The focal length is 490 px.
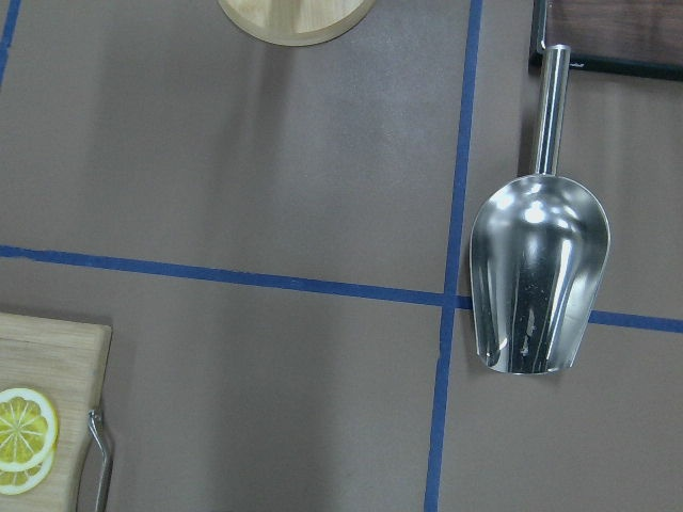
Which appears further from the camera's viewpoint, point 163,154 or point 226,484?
point 163,154

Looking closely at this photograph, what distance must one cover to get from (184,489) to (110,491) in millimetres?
56

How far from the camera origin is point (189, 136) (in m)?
0.409

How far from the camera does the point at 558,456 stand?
369 millimetres

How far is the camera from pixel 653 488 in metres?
0.365

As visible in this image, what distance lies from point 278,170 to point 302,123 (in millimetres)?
45

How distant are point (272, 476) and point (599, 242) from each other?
0.293 metres

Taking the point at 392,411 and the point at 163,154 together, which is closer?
the point at 392,411

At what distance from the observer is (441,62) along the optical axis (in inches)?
16.23

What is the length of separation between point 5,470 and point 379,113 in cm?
39.1

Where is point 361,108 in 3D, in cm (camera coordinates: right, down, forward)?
(1.5, -12.1, 40.9)

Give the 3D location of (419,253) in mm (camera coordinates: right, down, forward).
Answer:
(61, -1, 392)

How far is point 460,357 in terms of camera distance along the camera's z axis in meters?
0.380

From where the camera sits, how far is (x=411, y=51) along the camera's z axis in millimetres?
414

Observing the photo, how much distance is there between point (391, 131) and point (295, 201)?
3.84 inches

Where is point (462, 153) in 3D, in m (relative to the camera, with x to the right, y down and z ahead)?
(0.097, -0.083, 0.402)

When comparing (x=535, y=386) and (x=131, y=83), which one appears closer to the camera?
(x=535, y=386)

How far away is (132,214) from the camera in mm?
402

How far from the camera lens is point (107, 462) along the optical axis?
372mm

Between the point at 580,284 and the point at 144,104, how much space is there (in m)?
0.370

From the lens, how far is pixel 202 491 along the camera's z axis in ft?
1.222
